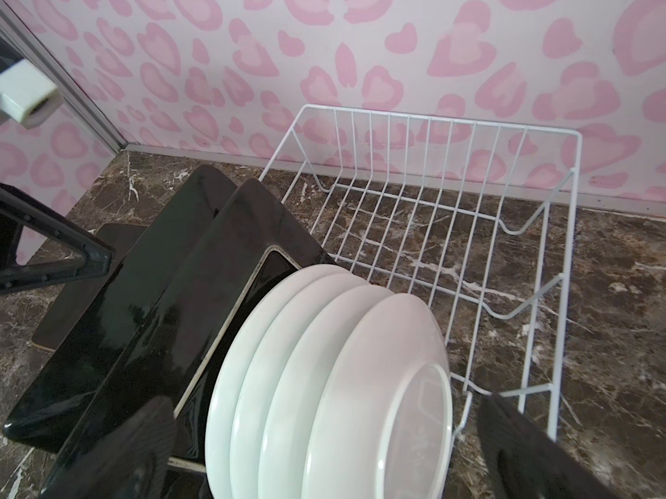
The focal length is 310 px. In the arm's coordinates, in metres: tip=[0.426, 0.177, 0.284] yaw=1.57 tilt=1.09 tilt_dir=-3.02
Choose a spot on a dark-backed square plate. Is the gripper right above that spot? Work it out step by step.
Dark-backed square plate: pixel (49, 408)
Where the gripper would land: (366, 440)
Offset right in the image ≈ -0.187 m
Offset up in the image ≈ 0.012 m
Image right, in the arm's axes = (cos(yaw), sin(yaw)) = (cos(1.57), sin(1.57)) = (0.001, 1.000)
Image up, in the arm's axes = (-sin(yaw), cos(yaw)) = (-1.000, 0.001)
Move = offset right × image right + offset up × image up = -0.187 × (0.001, 1.000) + 0.012 × (-1.000, 0.001) = (-0.012, -0.187) m
New position = tip + move = (0.426, 0.177) + (-0.012, -0.187) = (0.414, -0.010) m
Distance to move = √((-0.012)² + (-0.187)²) = 0.187 m
Lined up (within 0.02 m)? 0.187 ≥ 0.02, so no
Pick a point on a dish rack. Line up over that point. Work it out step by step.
Dish rack: pixel (420, 219)
Where the gripper would land: (366, 440)
Offset right in the image ≈ 0.077 m
Offset up in the image ≈ 0.262 m
Image right, in the arm's axes = (cos(yaw), sin(yaw)) = (cos(1.57), sin(1.57)) = (0.001, 1.000)
Image up, in the arm's axes = (-sin(yaw), cos(yaw)) = (-1.000, 0.001)
Move = offset right × image right + offset up × image up = 0.077 × (0.001, 1.000) + 0.262 × (-1.000, 0.001) = (-0.262, 0.077) m
New position = tip + move = (0.426, 0.177) + (-0.262, 0.077) = (0.164, 0.254) m
Distance to move = √((-0.262)² + 0.077²) = 0.273 m
Lined up before the move (within 0.02 m)? 0.273 ≥ 0.02, so no
